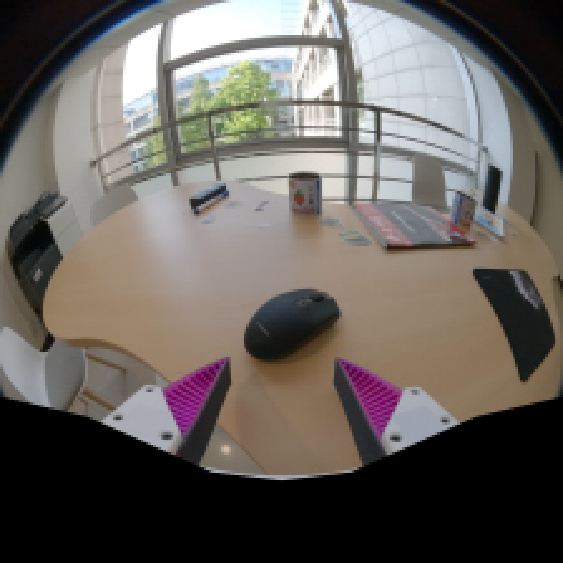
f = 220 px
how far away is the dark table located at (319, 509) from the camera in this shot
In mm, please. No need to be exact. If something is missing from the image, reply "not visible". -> not visible
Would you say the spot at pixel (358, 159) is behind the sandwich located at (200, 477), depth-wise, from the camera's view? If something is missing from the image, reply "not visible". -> not visible
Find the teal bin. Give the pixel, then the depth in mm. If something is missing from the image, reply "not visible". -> not visible
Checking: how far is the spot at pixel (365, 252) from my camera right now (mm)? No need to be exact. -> 345 millimeters
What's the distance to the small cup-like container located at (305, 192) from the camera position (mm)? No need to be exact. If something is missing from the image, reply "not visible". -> 424 millimeters
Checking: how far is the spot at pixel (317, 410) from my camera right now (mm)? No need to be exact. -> 170 millimeters
